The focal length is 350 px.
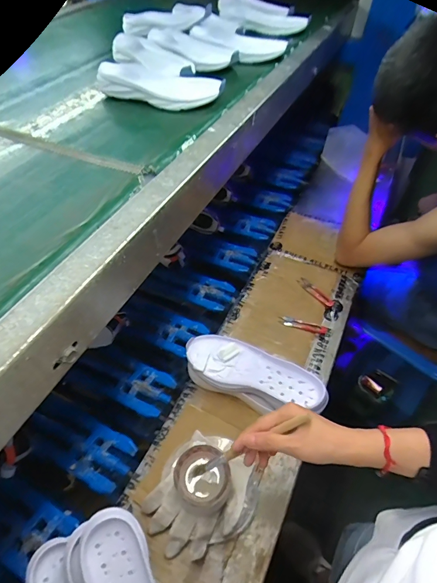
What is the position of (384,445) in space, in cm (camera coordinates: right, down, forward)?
(17.9, 16.6, 37.8)

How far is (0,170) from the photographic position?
0.461 metres

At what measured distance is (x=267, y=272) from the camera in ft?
2.787

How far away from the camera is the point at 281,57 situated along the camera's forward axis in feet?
2.467

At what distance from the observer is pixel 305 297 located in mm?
801

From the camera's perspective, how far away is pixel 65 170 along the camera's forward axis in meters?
0.461

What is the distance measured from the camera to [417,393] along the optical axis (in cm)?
106.7

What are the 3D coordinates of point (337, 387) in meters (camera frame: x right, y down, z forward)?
(0.401, 0.322, 1.181)

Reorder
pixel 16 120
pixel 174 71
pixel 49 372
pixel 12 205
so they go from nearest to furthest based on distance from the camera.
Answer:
1. pixel 49 372
2. pixel 12 205
3. pixel 16 120
4. pixel 174 71

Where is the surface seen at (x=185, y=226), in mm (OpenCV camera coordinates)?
(-46, -92, 493)

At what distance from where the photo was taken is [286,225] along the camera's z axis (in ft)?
3.125

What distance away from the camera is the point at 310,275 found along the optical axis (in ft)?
2.765

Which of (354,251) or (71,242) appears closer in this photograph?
(71,242)

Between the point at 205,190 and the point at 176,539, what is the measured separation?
1.632ft

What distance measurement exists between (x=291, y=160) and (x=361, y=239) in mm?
594

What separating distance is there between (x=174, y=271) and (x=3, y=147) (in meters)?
0.488

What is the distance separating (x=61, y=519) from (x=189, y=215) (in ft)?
1.703

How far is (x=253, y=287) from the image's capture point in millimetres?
817

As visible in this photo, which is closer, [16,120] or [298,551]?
[16,120]

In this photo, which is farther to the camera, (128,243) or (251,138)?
(251,138)

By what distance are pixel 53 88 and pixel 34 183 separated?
32.3 cm

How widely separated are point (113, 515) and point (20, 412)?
0.205 meters

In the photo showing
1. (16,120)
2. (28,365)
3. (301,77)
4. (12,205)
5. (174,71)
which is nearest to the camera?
(28,365)
